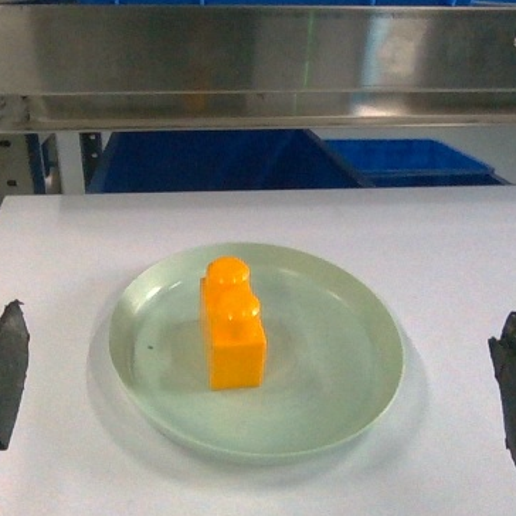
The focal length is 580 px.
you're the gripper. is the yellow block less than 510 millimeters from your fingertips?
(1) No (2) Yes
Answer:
2
